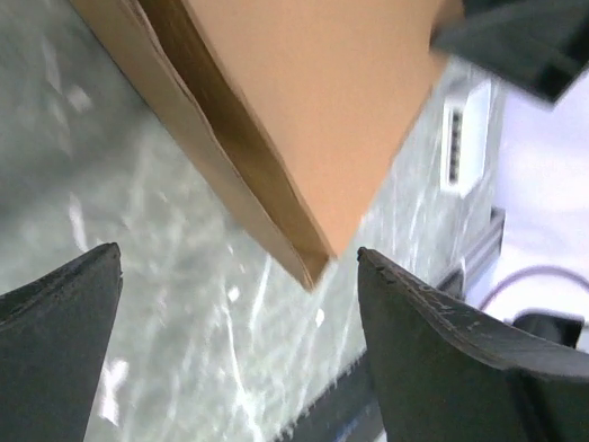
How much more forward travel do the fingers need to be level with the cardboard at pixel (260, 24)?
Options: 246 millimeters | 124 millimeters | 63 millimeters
63 millimeters
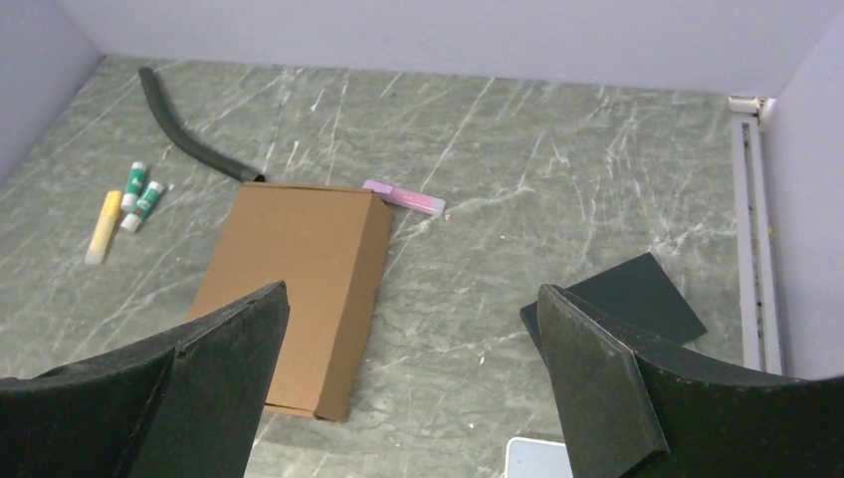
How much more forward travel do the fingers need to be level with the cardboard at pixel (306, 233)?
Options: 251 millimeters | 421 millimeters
251 millimeters
